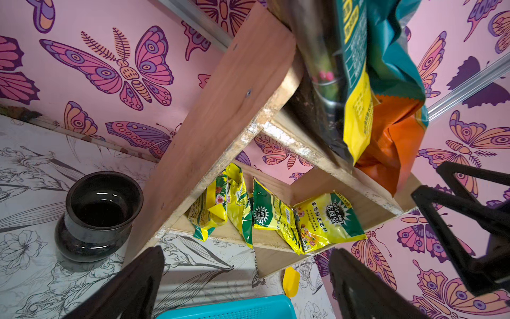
Which side should I shove the black vase from, right or left, so it slides out of the frame across the closer side edge? Right
If the camera swivels sideways, in which direction, left or right, does the black vase get centred before it is lost? Left
